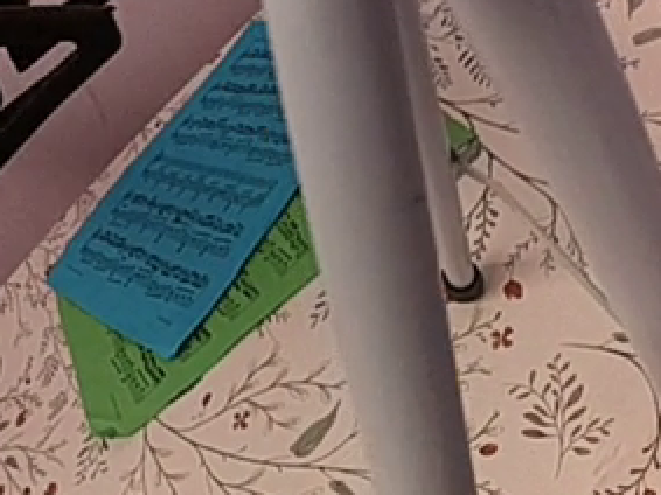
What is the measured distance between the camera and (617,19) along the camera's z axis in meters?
0.447

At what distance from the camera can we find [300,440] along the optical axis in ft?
1.280

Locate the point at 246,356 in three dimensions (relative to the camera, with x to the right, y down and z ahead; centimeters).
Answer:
(-4.8, 6.1, 44.7)

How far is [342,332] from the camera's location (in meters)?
0.088

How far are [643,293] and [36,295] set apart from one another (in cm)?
56.4

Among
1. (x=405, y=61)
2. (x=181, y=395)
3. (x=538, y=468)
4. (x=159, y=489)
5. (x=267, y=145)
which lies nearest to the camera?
(x=405, y=61)

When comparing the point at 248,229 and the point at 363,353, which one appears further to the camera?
the point at 248,229

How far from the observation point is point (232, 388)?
43.6 centimetres

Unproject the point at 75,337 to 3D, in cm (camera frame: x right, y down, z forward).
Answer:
(-18.2, 6.5, 54.9)

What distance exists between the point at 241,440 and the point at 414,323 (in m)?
0.343

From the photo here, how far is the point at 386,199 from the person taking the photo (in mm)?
79

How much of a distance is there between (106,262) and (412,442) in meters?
0.528

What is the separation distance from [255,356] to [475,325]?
0.433 feet

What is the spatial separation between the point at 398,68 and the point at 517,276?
0.314 m

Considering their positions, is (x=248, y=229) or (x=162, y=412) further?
(x=248, y=229)

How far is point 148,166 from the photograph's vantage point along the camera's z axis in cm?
64.1

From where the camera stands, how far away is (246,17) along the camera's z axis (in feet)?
2.602

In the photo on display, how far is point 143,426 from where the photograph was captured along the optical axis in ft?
1.499

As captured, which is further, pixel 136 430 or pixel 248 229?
pixel 248 229

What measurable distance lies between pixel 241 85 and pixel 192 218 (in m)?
0.142

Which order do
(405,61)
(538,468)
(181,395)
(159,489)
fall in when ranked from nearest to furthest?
(405,61) → (538,468) → (159,489) → (181,395)

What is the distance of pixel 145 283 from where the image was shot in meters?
0.539

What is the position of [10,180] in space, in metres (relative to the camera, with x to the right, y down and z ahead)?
(-0.307, -0.060, 0.720)
